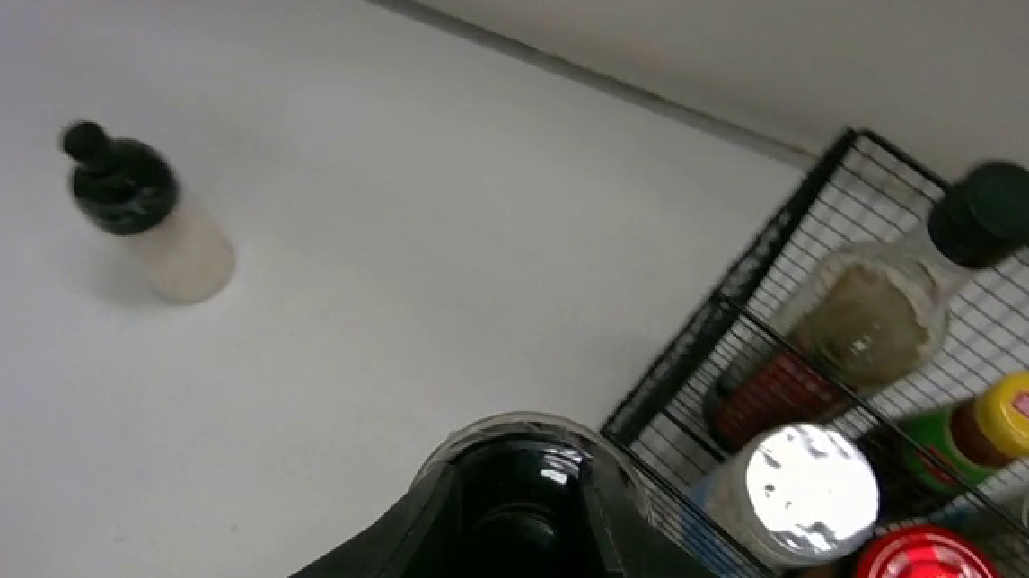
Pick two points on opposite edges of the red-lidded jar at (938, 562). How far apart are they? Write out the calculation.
Actual size ≈ 5.8 cm
Endpoints: (857, 562), (990, 562)
Size in pixels = 990 - 857 = 133 px
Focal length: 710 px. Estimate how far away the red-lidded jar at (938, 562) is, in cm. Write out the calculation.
Depth = focal length * actual size / size in pixels = 710 * 5.8 / 133 = 31.0 cm
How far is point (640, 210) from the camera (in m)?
0.56
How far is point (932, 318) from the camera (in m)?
0.29
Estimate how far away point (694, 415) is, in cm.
48.6
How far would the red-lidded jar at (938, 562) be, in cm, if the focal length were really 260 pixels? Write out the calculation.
Depth = focal length * actual size / size in pixels = 260 * 5.8 / 133 = 11.3 cm
